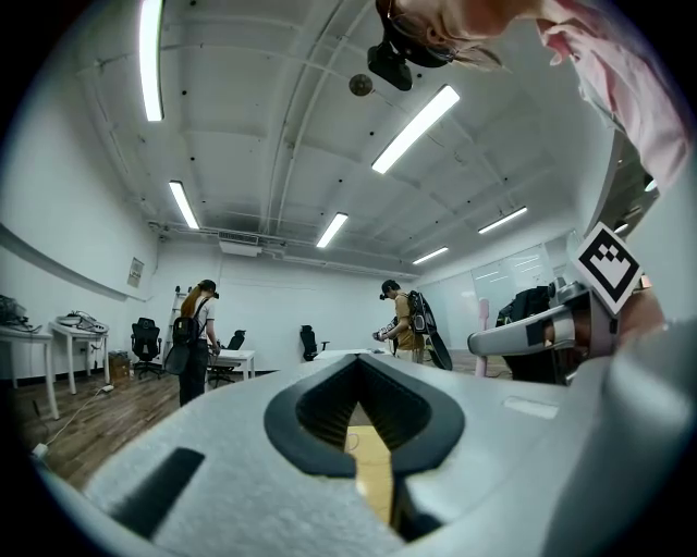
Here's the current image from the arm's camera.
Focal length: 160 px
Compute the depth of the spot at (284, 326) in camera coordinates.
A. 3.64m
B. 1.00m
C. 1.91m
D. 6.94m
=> A.
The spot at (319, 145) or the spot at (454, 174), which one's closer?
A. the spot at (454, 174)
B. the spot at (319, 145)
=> B.
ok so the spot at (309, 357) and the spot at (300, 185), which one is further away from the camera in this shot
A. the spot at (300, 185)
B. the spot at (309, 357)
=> B.
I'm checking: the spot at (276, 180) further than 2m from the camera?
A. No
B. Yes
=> B.
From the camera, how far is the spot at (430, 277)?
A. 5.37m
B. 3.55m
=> A.
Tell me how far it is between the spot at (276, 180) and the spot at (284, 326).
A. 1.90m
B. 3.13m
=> B.
